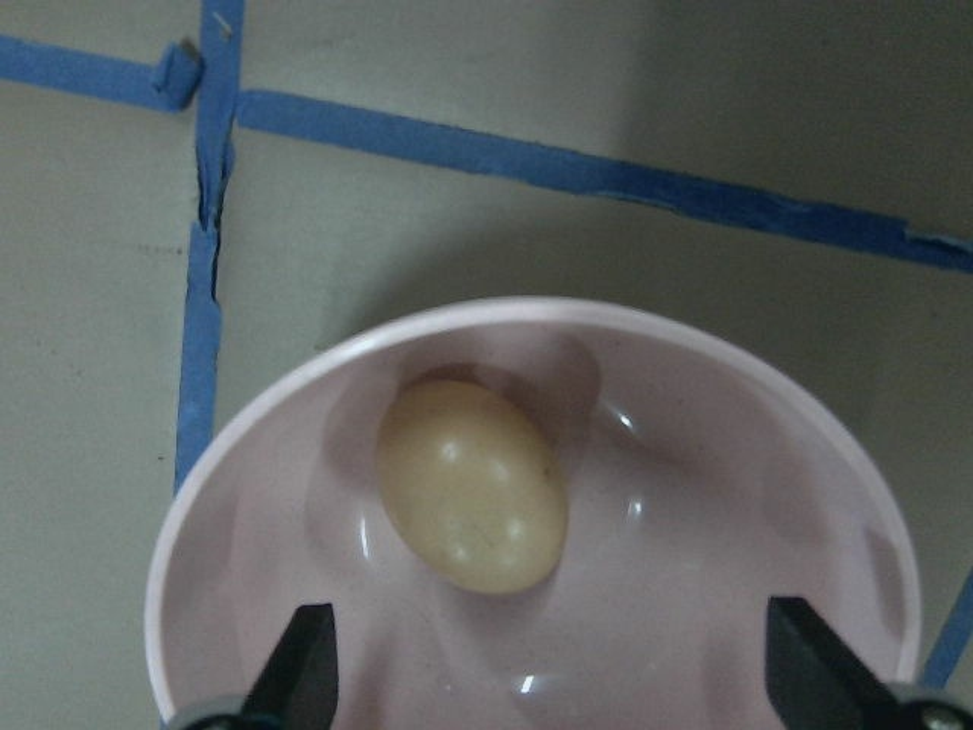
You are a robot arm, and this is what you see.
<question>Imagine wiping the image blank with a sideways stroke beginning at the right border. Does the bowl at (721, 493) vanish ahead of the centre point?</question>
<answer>yes</answer>
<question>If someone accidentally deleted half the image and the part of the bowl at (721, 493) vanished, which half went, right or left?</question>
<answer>right</answer>
